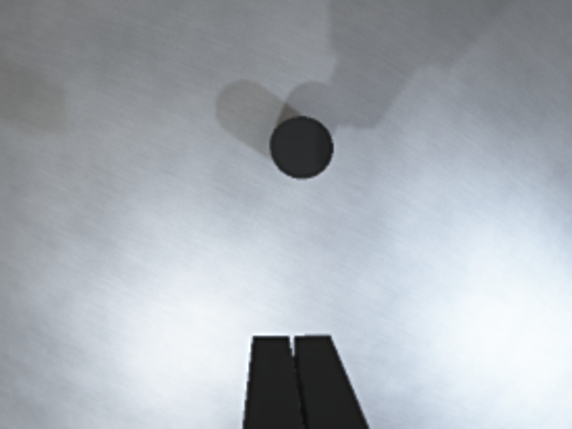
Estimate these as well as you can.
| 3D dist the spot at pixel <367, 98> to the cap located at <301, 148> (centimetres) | 4.7 |
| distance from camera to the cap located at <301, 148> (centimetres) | 16.5 |
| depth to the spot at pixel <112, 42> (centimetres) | 17.4 |
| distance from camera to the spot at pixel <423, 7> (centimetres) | 17.8 |
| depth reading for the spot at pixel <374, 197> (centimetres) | 19.6 |
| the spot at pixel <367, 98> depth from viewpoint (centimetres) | 18.6 |
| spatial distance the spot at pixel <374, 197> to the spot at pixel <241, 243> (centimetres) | 6.7 |
